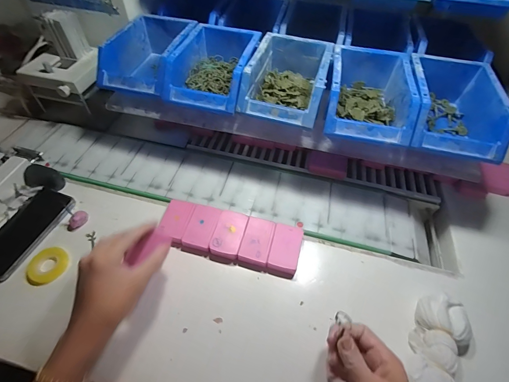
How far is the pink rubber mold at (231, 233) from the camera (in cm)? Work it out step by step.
Opposite edges: (235, 212), (220, 261)
Physical size ≈ 8.1 cm
Size in the image = √((235 − 220)² + (261 − 212)²) = 51 px
Focal length ≈ 270 px
Distance from the camera = focal length × physical size / size in the image = 270 × 8.1 / 51 = 42.9 cm
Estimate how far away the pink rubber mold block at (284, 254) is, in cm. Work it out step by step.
Opposite edges: (290, 225), (278, 276)
Physical size ≈ 8.0 cm
Size in the image = √((290 − 278)² + (276 − 225)²) = 52 px
Distance from the camera = focal length × physical size / size in the image = 270 × 8.0 / 52 = 41.5 cm
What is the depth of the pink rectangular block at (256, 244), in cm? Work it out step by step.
Opposite edges: (262, 219), (250, 268)
Physical size ≈ 7.9 cm
Size in the image = √((262 − 250)² + (268 − 219)²) = 50 px
Distance from the camera = focal length × physical size / size in the image = 270 × 7.9 / 50 = 42.7 cm
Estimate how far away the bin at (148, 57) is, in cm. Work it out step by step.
Opposite edges: (97, 85), (197, 22)
Physical size ≈ 21.6 cm
Size in the image = √((197 − 97)² + (85 − 22)²) = 118 px
Distance from the camera = focal length × physical size / size in the image = 270 × 21.6 / 118 = 49.4 cm
